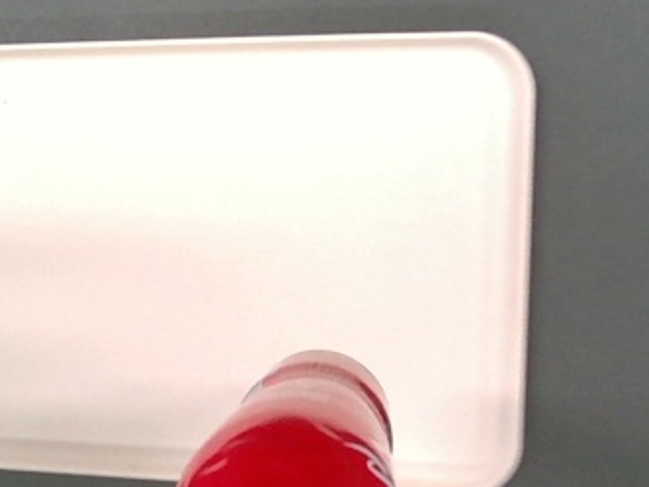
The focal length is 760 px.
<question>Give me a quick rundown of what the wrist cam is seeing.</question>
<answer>A large pale, rounded-corner tray or panel fills most of the view and runs off the left side, against a dark grey background. A shiny red rounded object, possibly a bottle or can, pokes in from the bottom edge. Nothing else stands out on the pale surface.</answer>
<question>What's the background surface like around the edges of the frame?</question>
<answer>It's a plain dark grey surface.</answer>
<question>Is the surface at (x=366, y=413) nearer the camera than the surface at (x=122, y=439) is? Format: JSON</question>
<answer>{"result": true}</answer>
<question>So how far away from us is the tray at pixel (x=229, y=175) in this picture (millimetres)? Format: JSON</question>
<answer>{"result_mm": 450}</answer>
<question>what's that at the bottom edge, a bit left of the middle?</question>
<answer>a shiny red rounded object, maybe a bottle or can</answer>
<question>i need the depth for the surface at (x=104, y=137)
(Unit: millimetres) Format: JSON</question>
<answer>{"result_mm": 458}</answer>
<question>Work out how far the surface at (x=22, y=349) is from the camera's viewpoint. (Unit: millimetres) Format: JSON</question>
<answer>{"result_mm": 471}</answer>
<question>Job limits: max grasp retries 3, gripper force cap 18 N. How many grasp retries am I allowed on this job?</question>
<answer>You're allowed at most 3 grasp retries.</answer>
